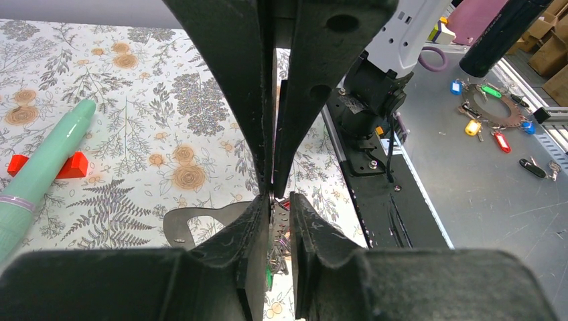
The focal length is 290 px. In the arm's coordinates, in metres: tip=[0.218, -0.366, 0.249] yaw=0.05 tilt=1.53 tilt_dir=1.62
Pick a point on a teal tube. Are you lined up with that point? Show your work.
Teal tube: at (22, 194)
Spot straight below the gripper: (281, 199)
Offset right in the picture ≈ -0.267 m
Offset up in the picture ≈ 0.089 m
Picture right, in the arm's axes = (cos(yaw), sin(yaw)) = (cos(0.05), sin(0.05)) = (0.999, 0.050)
Picture up, in the arm's axes = (-sin(yaw), cos(yaw)) = (-0.050, 0.999)
Move = offset right × picture right + offset up × picture up = -0.267 × (0.999, 0.050) + 0.089 × (-0.050, 0.999) = (-0.271, 0.076) m
New position = tip + move = (0.218, -0.366) + (-0.271, 0.076) = (-0.053, -0.290) m
Distance to move = √((-0.271)² + 0.076²) = 0.281 m
Lined up (within 0.02 m)? 0.281 ≥ 0.02, so no
